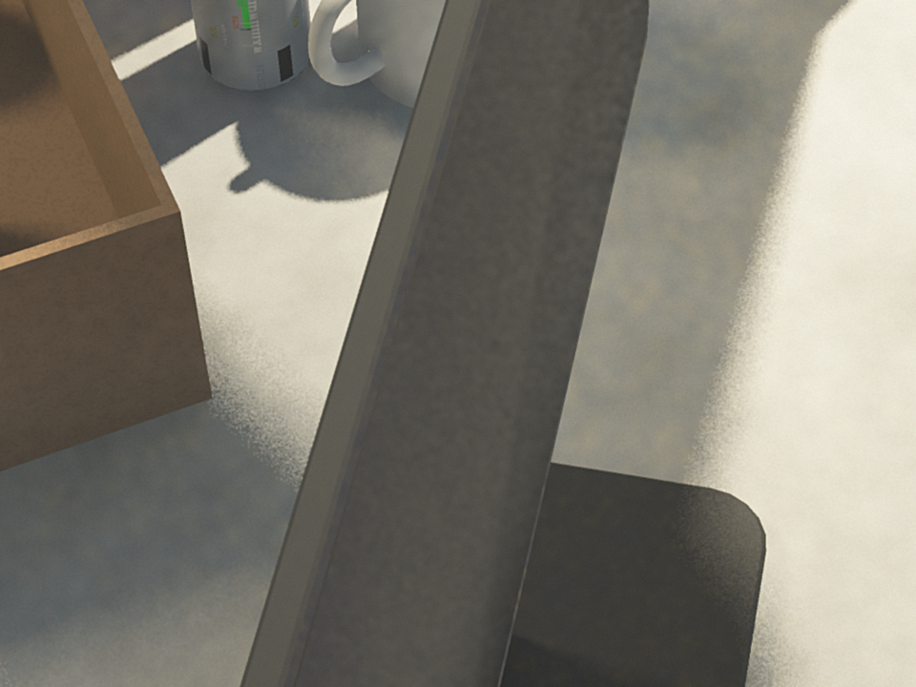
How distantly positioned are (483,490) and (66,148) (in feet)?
1.517

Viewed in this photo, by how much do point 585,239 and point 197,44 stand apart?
307mm

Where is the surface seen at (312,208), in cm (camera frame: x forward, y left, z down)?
(108.3, 6.4, -6.0)

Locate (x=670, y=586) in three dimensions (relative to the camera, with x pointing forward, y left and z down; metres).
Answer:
(0.950, -0.082, 0.094)

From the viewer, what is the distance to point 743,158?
1096 mm

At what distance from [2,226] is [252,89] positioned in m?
0.132

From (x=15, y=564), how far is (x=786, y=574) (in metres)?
0.305

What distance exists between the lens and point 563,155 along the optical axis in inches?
30.36

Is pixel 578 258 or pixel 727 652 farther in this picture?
pixel 727 652

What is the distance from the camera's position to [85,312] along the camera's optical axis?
3.110ft

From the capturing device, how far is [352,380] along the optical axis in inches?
19.46

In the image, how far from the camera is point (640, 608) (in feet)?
3.097

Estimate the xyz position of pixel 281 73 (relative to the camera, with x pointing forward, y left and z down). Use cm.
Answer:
(111.8, 8.1, -12.3)

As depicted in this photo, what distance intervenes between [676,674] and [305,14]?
36.2 cm

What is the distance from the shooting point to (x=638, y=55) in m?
0.985

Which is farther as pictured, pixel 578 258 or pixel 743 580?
pixel 743 580

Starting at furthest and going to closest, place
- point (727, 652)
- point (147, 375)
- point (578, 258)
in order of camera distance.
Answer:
1. point (147, 375)
2. point (727, 652)
3. point (578, 258)

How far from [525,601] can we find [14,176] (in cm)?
32.0

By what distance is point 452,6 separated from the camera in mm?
558

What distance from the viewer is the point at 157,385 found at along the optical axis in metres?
1.000

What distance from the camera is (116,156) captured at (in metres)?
1.011

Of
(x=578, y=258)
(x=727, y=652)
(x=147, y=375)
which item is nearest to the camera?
(x=578, y=258)

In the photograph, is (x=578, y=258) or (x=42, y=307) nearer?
(x=578, y=258)
